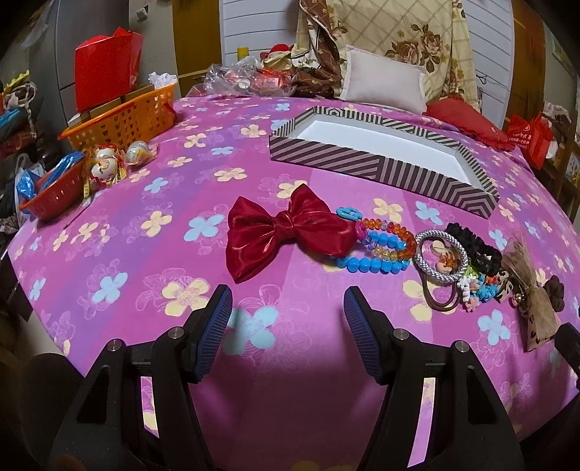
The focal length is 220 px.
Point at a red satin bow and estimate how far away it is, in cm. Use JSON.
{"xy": [256, 234], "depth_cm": 17.3}
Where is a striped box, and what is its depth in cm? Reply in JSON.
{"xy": [387, 170], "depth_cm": 24.2}
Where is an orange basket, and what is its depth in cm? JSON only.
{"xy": [141, 118], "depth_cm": 37.7}
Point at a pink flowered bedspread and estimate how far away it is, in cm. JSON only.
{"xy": [289, 396], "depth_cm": 10.3}
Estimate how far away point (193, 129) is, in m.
0.445
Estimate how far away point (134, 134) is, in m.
0.369
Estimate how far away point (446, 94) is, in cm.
73.7
